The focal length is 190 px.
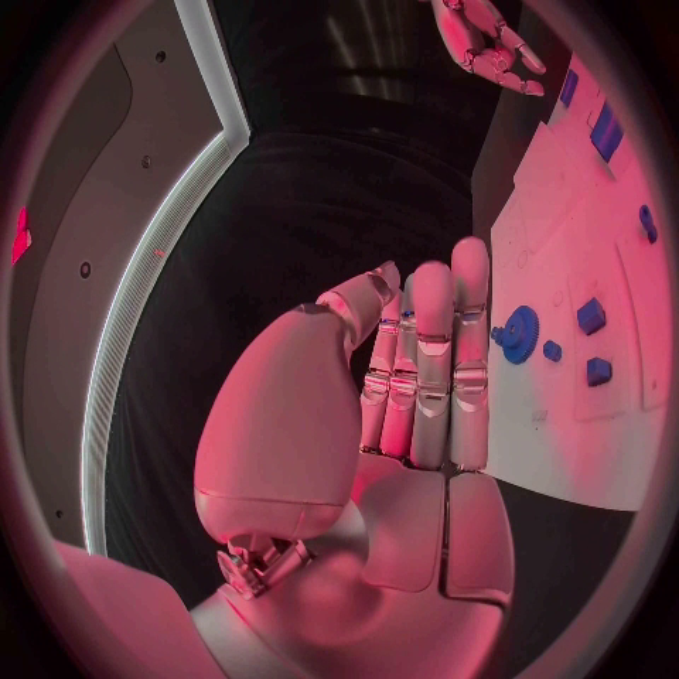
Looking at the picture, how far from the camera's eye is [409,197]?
76.6 centimetres

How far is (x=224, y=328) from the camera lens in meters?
0.712

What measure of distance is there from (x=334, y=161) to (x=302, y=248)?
484mm

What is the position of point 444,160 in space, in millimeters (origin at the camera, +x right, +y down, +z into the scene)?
(564, -792, 790)

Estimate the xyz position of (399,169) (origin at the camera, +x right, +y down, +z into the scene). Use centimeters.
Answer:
(29.2, -70.0, 80.8)

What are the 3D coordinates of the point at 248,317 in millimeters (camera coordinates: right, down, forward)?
(-375, -73, 714)

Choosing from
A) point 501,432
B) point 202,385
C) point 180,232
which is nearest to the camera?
point 501,432

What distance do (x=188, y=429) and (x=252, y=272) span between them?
2.009 ft

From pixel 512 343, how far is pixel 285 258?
0.781 metres

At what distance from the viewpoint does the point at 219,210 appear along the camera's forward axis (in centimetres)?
89.0

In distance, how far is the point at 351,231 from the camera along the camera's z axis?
2.477 feet

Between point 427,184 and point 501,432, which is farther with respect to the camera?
point 427,184

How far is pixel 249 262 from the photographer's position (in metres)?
0.771

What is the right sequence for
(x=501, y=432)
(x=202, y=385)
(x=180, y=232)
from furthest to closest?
(x=180, y=232), (x=202, y=385), (x=501, y=432)

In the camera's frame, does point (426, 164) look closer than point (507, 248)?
No

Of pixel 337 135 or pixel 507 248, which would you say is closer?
pixel 507 248

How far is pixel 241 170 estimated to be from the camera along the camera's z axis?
960 millimetres

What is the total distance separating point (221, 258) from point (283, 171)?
0.513 m

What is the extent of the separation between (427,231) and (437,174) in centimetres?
34.4

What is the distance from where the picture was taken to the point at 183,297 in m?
0.771

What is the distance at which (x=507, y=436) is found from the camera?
175 millimetres

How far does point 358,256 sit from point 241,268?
1.697ft

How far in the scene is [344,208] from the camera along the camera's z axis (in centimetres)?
78.4
